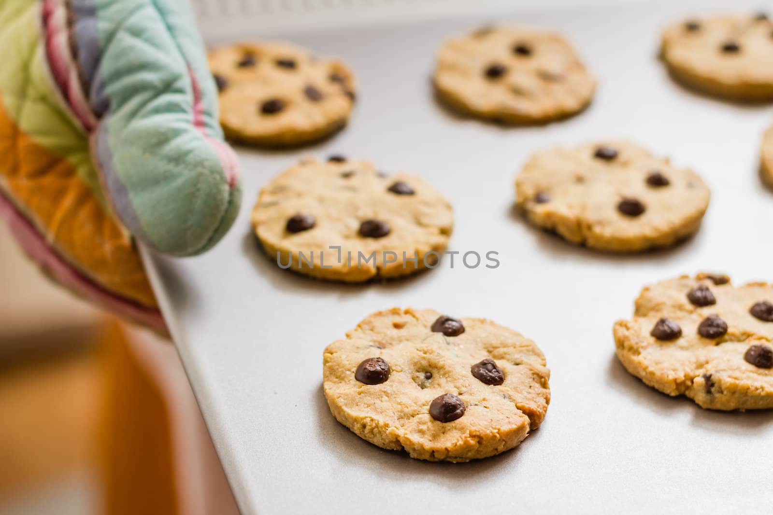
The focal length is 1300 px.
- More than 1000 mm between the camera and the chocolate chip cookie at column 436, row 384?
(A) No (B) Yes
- (A)
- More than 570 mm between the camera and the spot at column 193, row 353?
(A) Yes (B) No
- (B)
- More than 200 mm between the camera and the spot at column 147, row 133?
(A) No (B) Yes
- (B)
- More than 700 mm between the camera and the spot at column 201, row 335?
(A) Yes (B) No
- (B)
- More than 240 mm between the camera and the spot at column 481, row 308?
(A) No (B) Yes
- (B)
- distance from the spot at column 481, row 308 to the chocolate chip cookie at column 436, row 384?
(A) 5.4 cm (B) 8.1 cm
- (A)
